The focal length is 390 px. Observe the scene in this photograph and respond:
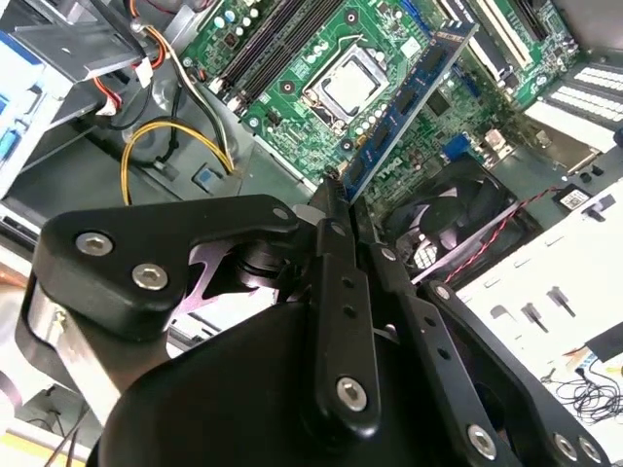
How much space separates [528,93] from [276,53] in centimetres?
22.3

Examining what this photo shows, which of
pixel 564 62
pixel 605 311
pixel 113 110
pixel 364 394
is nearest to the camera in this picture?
pixel 364 394

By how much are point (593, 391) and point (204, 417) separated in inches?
90.37

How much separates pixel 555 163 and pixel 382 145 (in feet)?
0.601

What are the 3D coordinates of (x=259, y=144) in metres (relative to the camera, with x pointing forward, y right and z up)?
(0.364, -0.048, 0.082)

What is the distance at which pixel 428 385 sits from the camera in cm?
7.4

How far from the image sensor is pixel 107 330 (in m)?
0.071

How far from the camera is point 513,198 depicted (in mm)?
236

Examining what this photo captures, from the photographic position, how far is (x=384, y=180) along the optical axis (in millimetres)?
378

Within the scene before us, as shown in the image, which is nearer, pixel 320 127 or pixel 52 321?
pixel 52 321

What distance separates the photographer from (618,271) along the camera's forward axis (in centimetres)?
46.0

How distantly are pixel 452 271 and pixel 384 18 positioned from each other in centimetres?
20.6

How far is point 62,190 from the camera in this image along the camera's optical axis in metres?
0.287

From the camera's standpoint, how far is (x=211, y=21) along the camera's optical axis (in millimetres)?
305

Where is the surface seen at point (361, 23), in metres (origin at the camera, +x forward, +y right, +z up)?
(0.307, 0.041, 0.167)

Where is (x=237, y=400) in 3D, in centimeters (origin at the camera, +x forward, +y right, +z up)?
(6.2, -1.2, -2.7)

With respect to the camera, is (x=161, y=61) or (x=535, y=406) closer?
(x=535, y=406)

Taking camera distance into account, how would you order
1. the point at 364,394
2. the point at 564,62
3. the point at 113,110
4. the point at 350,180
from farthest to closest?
the point at 564,62, the point at 113,110, the point at 350,180, the point at 364,394

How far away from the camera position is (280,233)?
0.108 metres

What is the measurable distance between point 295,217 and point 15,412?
0.469 m

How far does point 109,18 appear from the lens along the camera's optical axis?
0.805 feet

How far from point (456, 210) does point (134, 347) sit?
9.98 inches

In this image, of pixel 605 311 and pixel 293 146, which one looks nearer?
pixel 293 146
